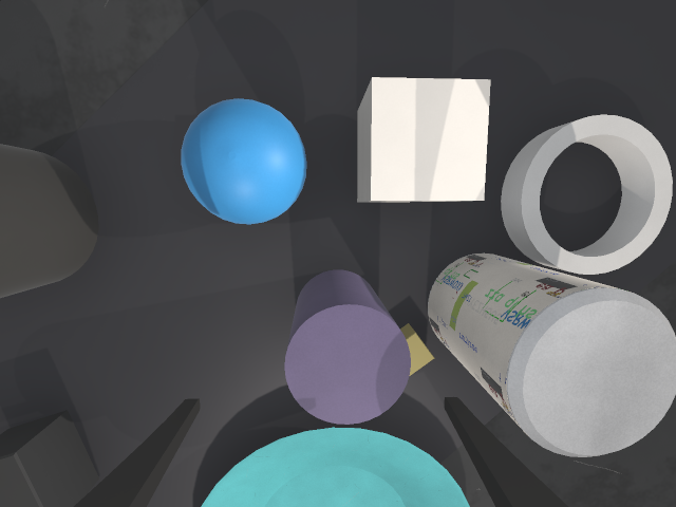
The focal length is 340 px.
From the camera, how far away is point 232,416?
0.811 feet

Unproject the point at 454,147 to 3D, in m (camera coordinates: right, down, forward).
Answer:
(0.058, -0.053, 0.172)

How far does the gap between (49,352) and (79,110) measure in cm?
16.1

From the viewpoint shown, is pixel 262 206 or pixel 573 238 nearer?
pixel 262 206

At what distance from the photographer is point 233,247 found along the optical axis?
23.1 centimetres

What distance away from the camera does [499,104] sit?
22.8cm

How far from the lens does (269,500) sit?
9.98 inches

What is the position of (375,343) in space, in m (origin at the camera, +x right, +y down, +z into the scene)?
(0.017, 0.041, 0.157)

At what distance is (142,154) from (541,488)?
0.25 m

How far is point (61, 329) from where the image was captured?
23.1cm

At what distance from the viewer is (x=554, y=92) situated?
9.04 inches

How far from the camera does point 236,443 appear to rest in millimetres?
250

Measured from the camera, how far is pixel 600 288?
136 millimetres

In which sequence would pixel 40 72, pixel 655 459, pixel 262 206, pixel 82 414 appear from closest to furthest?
pixel 262 206
pixel 40 72
pixel 82 414
pixel 655 459

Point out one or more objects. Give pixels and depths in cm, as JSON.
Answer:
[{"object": "ball", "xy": [243, 161], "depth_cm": 16.0}, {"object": "cylinder", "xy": [344, 351], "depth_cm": 15.6}, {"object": "can", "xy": [558, 351], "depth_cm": 13.5}, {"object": "cube", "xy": [423, 139], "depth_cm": 17.1}]

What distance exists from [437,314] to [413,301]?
2.6cm

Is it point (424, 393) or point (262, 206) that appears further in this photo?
point (424, 393)

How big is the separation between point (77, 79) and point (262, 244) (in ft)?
0.49
